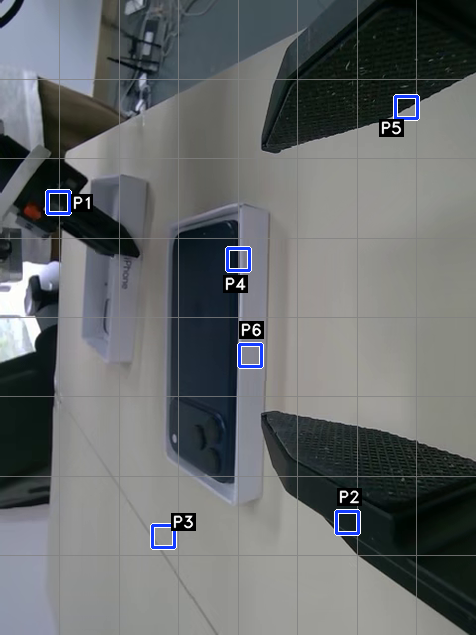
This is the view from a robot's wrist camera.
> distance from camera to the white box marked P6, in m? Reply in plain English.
0.232 metres or so.
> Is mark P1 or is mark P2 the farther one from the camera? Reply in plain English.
It's mark P1.
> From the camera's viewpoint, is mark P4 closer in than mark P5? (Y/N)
N
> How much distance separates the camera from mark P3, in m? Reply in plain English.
Approximately 0.349 metres.
